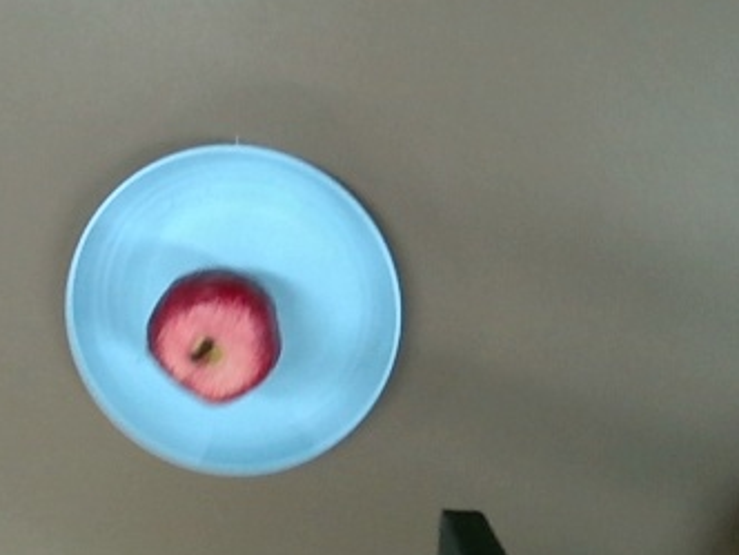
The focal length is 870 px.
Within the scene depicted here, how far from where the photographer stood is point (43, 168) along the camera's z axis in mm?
506

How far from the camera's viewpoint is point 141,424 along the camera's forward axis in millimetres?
524

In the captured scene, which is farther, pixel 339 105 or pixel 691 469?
pixel 691 469

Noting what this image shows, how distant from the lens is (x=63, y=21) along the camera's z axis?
486 millimetres

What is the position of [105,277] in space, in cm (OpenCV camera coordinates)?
(-16.1, 0.0, 51.1)

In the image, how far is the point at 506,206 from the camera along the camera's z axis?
521 mm

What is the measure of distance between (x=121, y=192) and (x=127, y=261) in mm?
46

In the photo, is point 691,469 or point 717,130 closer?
point 717,130

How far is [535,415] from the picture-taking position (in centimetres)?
55.2

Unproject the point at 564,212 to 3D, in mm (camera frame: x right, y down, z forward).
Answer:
(111, -38, 523)

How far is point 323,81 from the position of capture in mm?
501

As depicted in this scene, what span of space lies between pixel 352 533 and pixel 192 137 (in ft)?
0.893

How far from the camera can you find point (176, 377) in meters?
0.458

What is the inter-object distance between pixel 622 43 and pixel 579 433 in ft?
0.763

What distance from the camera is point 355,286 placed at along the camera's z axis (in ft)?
1.697

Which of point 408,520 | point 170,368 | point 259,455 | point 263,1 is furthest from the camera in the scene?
point 408,520

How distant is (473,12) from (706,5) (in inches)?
4.98

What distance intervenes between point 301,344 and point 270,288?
1.53 inches

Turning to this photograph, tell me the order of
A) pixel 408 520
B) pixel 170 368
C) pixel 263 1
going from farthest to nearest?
pixel 408 520, pixel 263 1, pixel 170 368

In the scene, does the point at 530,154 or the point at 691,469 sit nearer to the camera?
the point at 530,154

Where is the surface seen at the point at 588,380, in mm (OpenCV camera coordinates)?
(129, 61, 548)

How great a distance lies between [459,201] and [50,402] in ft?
0.946

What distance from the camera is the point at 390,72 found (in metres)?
0.501
